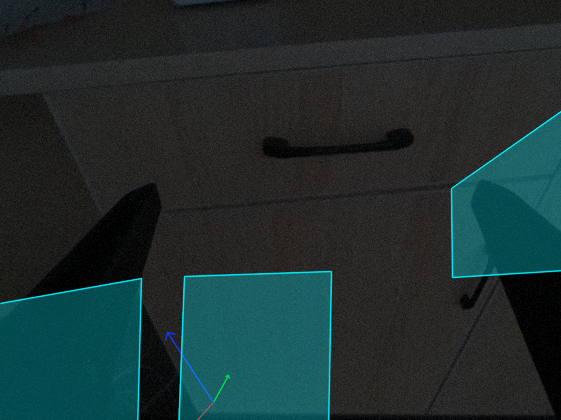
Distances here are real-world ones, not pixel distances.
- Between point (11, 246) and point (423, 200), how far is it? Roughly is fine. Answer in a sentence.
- As the crow flies, point (423, 200) to point (11, 246) is 111cm.
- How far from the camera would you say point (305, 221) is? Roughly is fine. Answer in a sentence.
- Point (305, 221) appears at a camera distance of 39cm.
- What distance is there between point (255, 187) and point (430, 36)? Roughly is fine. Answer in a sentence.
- Measured in 3D, the distance from point (255, 187) to point (430, 36) is 18cm.
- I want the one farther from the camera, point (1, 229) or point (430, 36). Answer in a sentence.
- Of point (1, 229) and point (430, 36), the one farther from the camera is point (1, 229).
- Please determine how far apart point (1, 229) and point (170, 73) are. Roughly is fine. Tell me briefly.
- Straight-line distance, point (1, 229) to point (170, 73): 101cm.
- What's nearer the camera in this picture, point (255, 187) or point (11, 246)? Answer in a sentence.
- Of point (255, 187) and point (11, 246), the one in front from the camera's view is point (255, 187).
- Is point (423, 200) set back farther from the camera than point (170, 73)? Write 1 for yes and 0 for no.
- 1
